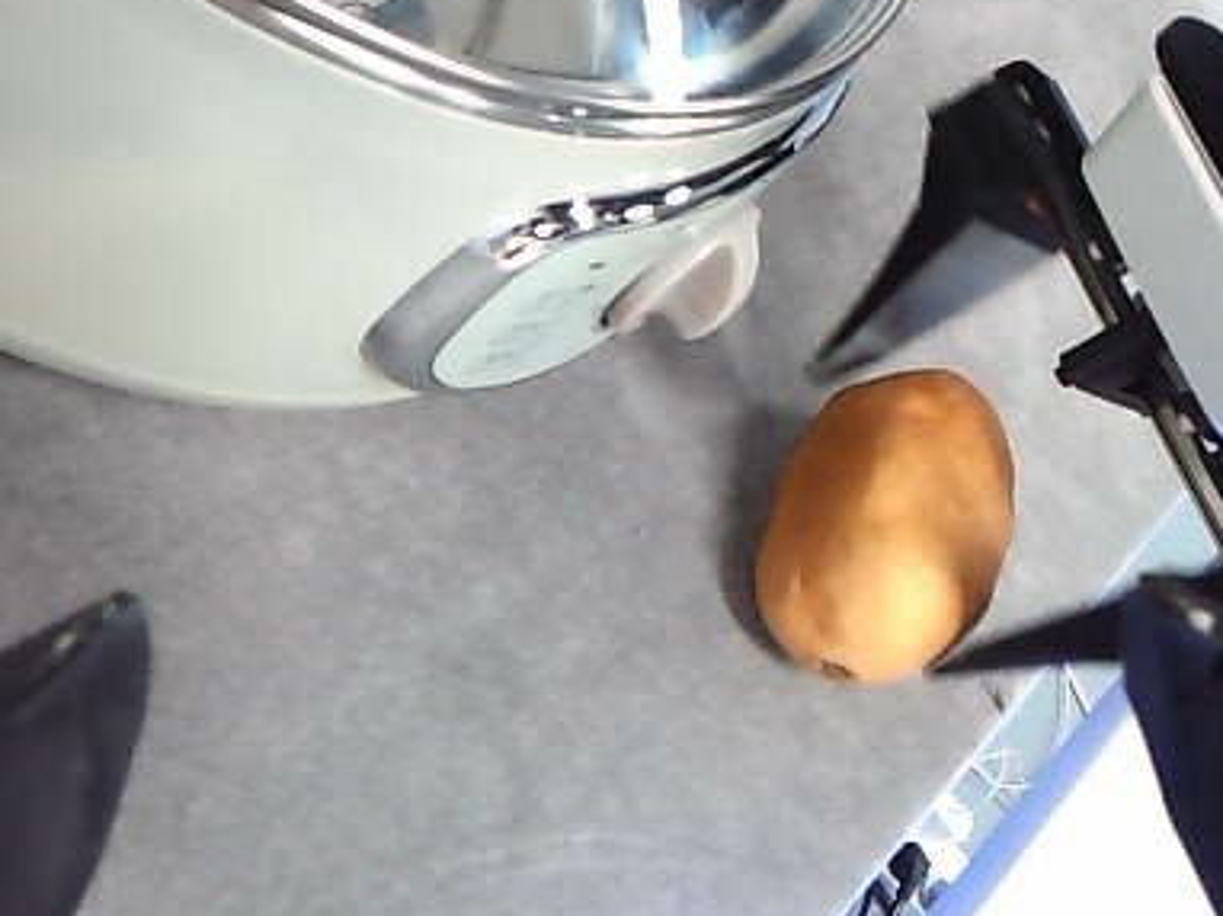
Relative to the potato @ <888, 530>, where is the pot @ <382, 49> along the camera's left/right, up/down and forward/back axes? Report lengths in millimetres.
left 100 mm, up 90 mm and back 157 mm
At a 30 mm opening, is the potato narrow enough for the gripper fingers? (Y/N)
N
